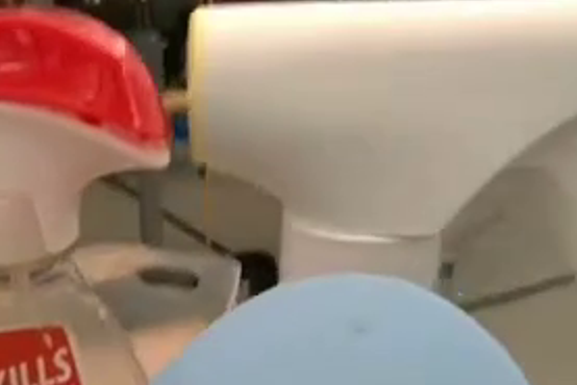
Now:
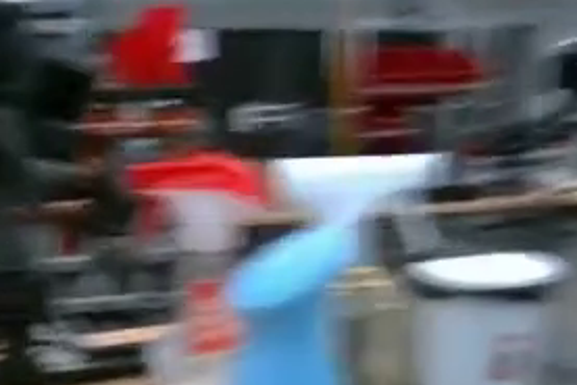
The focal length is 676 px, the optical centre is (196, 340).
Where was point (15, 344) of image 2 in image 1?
out of view
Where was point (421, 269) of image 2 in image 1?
hidden
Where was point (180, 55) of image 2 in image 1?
out of view
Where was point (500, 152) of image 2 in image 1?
hidden
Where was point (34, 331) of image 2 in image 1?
out of view
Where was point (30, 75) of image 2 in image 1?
out of view
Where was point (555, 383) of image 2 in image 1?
hidden
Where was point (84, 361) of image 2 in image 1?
out of view
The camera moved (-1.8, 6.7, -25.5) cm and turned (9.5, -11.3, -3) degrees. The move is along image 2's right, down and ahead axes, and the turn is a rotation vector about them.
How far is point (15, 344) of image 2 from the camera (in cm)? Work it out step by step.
In image 1: out of view, so can't triangulate
Estimated depth ≈ 77.1 cm
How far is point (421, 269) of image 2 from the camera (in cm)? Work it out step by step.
In image 1: hidden, so can't triangulate
Estimated depth ≈ 218.4 cm
